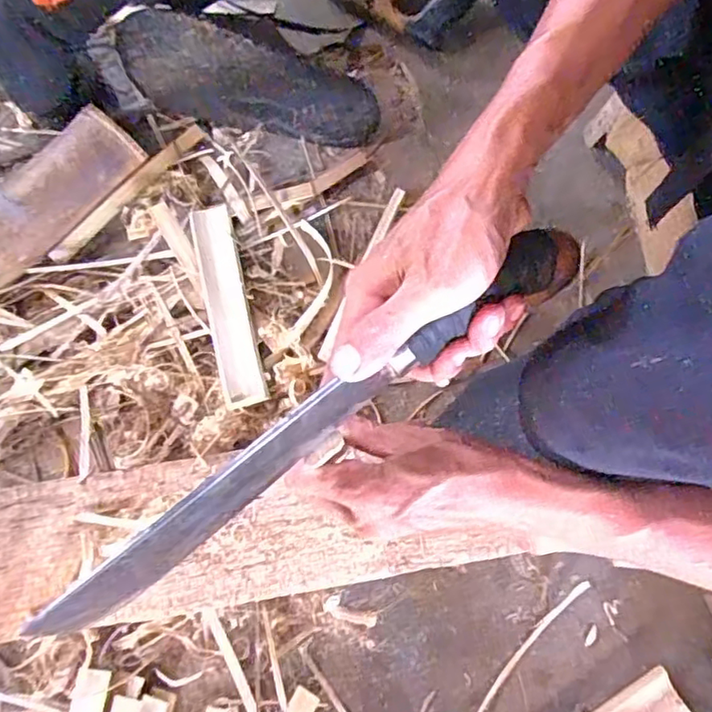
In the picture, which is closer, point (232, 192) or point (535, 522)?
point (535, 522)

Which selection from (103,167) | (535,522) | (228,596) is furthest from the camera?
(103,167)

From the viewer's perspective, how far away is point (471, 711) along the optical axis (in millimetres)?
510

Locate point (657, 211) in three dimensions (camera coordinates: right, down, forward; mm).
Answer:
(214, -102, 411)

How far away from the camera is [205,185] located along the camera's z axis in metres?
0.594

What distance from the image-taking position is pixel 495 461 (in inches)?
12.64

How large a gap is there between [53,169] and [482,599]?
1.776 feet

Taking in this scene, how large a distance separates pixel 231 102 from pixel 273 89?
0.048 meters

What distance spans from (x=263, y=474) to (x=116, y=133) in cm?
40.4

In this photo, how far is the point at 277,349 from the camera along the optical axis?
0.536 meters

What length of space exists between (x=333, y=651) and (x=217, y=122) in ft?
1.662

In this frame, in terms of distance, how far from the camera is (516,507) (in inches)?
12.54

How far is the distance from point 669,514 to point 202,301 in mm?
421

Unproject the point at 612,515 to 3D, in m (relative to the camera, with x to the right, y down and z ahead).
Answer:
(0.131, 0.081, 0.302)

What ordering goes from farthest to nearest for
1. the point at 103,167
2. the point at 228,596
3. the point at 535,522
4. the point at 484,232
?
the point at 103,167, the point at 228,596, the point at 535,522, the point at 484,232

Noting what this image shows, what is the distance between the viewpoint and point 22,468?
0.542 m

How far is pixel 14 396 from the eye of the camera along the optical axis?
53.4cm

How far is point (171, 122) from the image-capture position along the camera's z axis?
0.616 m

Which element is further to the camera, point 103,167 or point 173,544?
point 103,167

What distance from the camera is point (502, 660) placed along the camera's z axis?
20.40 inches

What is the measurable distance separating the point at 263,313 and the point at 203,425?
0.116 meters

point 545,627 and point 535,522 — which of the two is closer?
point 535,522

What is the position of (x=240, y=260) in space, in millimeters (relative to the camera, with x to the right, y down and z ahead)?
(-110, -92, 566)
